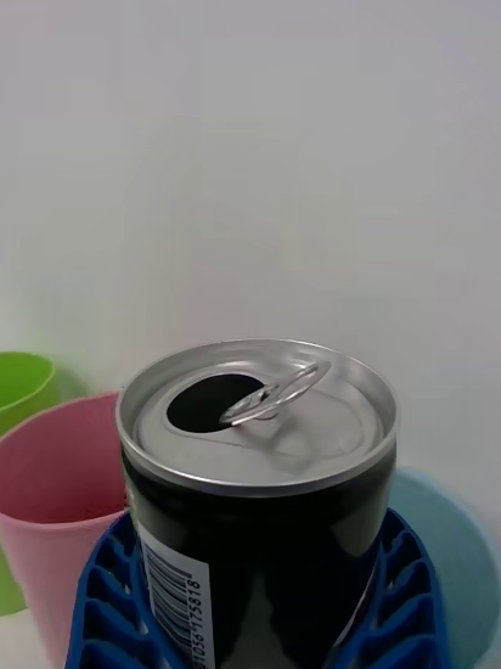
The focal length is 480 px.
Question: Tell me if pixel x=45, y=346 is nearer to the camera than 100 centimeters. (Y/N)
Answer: Y

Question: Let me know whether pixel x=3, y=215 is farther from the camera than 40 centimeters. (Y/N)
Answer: Y

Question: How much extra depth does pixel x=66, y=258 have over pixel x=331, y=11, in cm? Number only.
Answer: 20.2

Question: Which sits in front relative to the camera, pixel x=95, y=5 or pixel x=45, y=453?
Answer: pixel x=95, y=5

